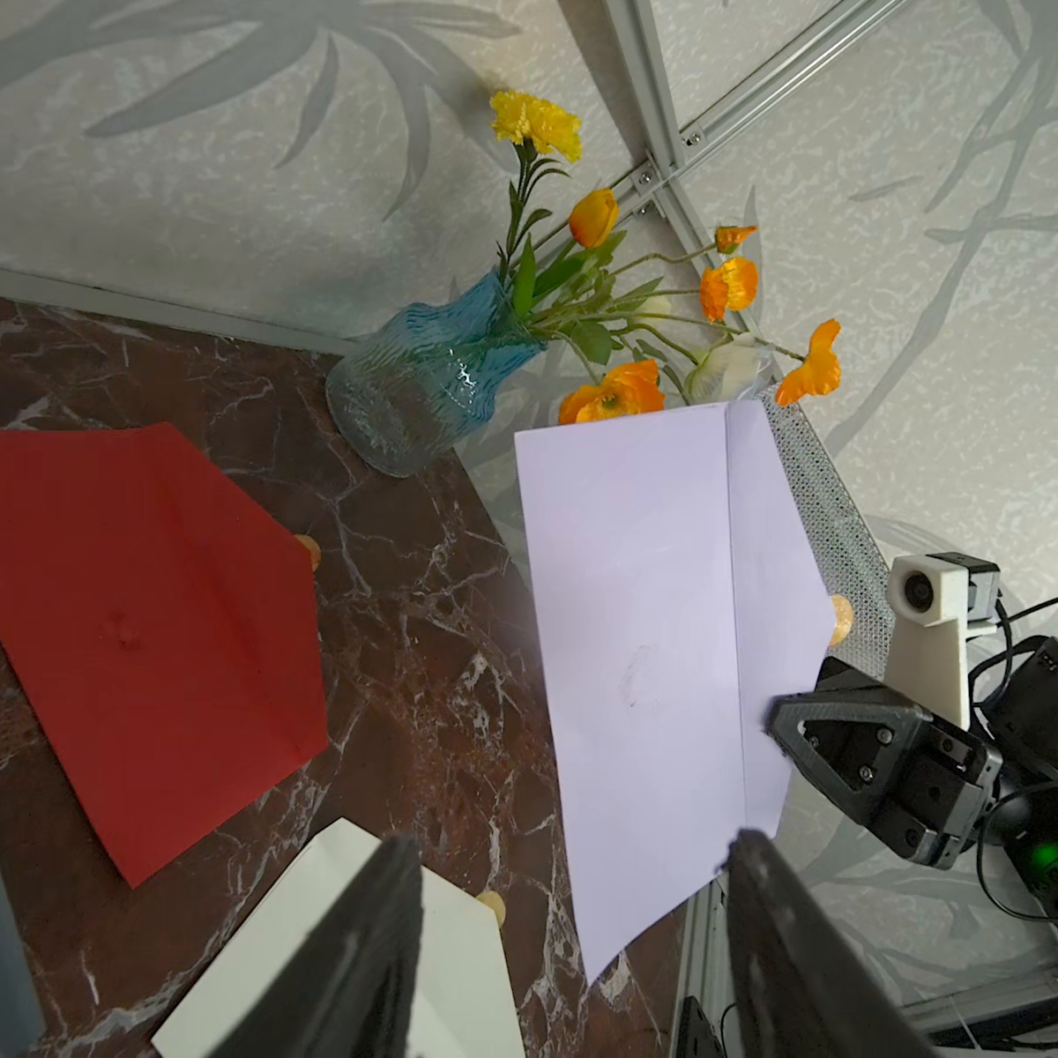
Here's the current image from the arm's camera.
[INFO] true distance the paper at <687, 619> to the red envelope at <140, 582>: 11.8 inches.
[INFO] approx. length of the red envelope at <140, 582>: 8.6 inches.
